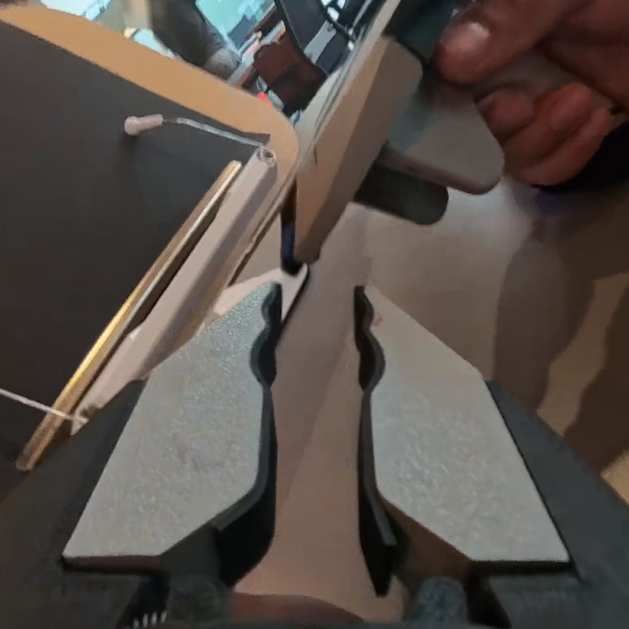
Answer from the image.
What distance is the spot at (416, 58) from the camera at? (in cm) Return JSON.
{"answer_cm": 13.4}

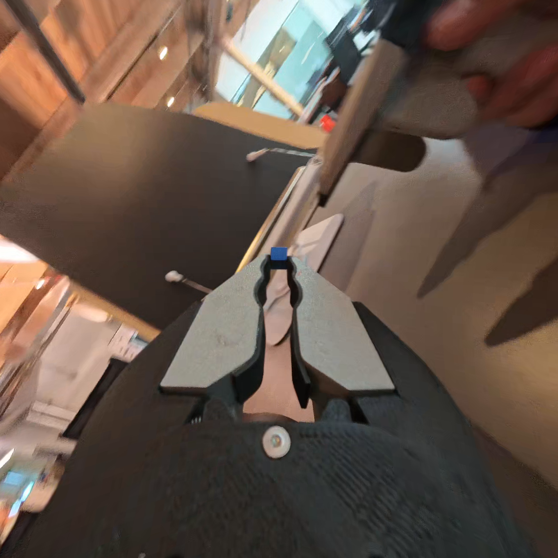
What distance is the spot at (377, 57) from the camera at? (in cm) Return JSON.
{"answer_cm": 10.2}

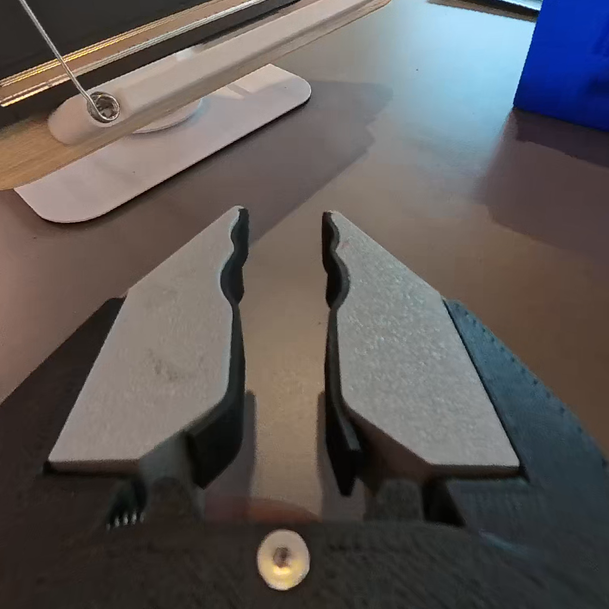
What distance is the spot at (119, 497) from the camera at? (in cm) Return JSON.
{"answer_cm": 6.3}

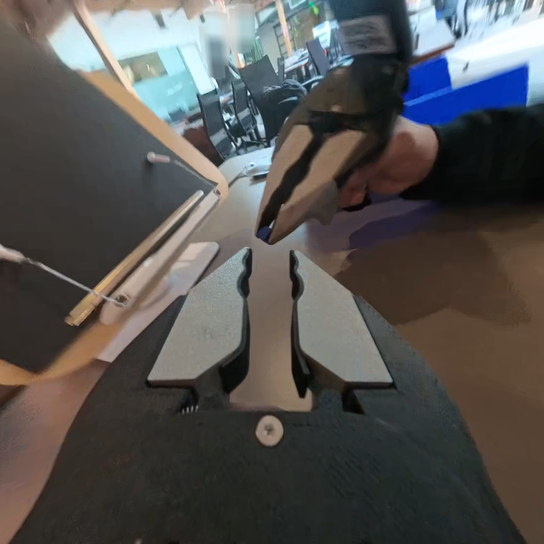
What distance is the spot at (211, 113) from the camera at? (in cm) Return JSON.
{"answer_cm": 241.0}

